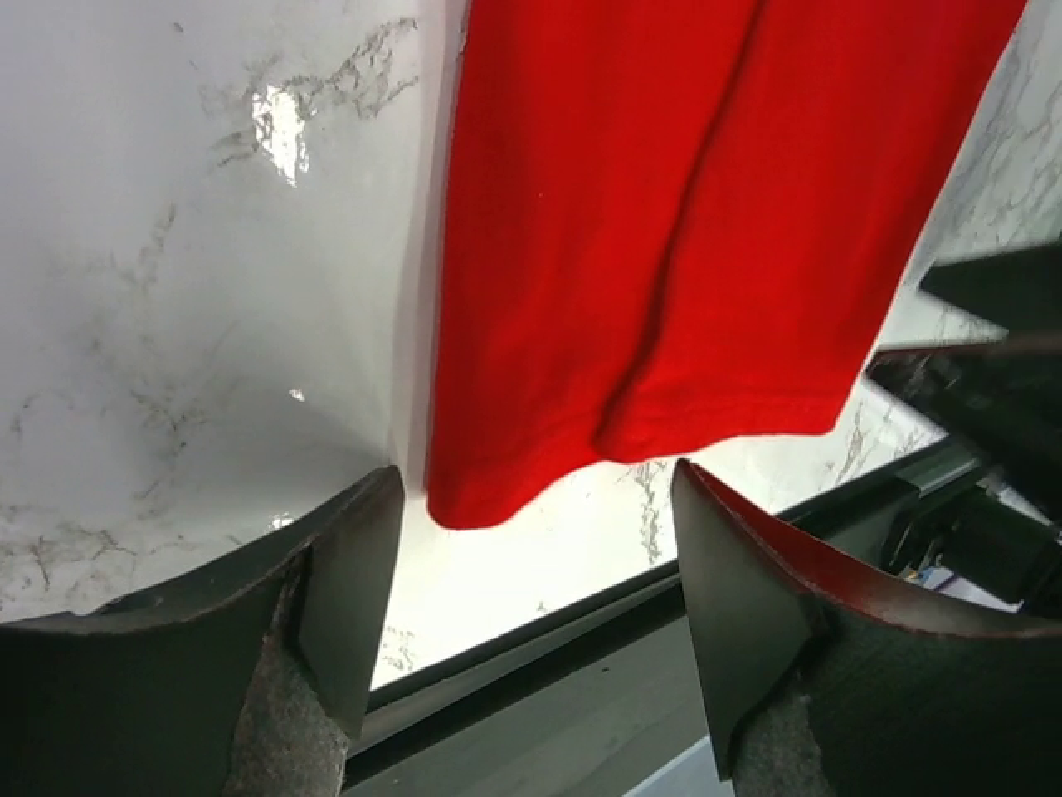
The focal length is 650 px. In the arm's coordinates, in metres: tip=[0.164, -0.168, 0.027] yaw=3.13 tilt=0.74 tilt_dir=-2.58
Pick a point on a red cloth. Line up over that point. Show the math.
Red cloth: at (694, 183)
Where the gripper would land: (499, 455)
Gap right in the picture ≈ 0.061 m
Gap up in the picture ≈ 0.057 m
Picture right, in the arm's axes = (cos(yaw), sin(yaw)) = (cos(3.13), sin(3.13)) = (-1.000, 0.012)
Picture up, in the arm's axes = (-sin(yaw), cos(yaw)) = (-0.012, -1.000)
Move = gap right × picture right + gap up × picture up = 0.061 × (-1.000, 0.012) + 0.057 × (-0.012, -1.000) = (-0.062, -0.056) m
New position = tip + move = (0.164, -0.168) + (-0.062, -0.056) = (0.102, -0.224) m
Length of the move = √((-0.062)² + (-0.056)²) = 0.084 m
Lined up already (within 0.02 m)? 0.084 ≥ 0.02, so no
